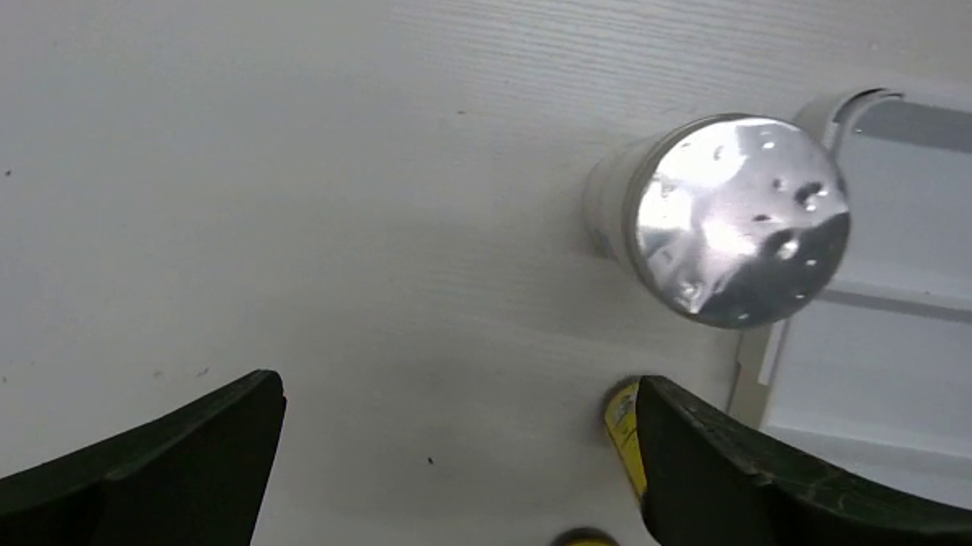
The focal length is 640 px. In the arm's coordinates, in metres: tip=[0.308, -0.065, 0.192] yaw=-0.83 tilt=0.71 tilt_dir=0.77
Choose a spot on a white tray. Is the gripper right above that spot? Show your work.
White tray: at (883, 379)
Where the gripper would land: (481, 287)
Gap right in the image ≈ 0.202 m
Gap up in the image ≈ -0.043 m
Image right, in the arm's axes = (cos(yaw), sin(yaw)) = (cos(-0.83), sin(-0.83)) = (0.675, -0.738)
Image up, in the arm's axes = (-sin(yaw), cos(yaw)) = (0.738, 0.675)
Move = gap right × image right + gap up × image up = 0.202 × (0.675, -0.738) + (-0.043) × (0.738, 0.675) = (0.105, -0.178) m
Goal = tip + move = (0.308, -0.065) + (0.105, -0.178) = (0.413, -0.243) m
Distance to move = √(0.105² + (-0.178)²) = 0.207 m
Lined up (within 0.02 m)? 0.207 ≥ 0.02, so no
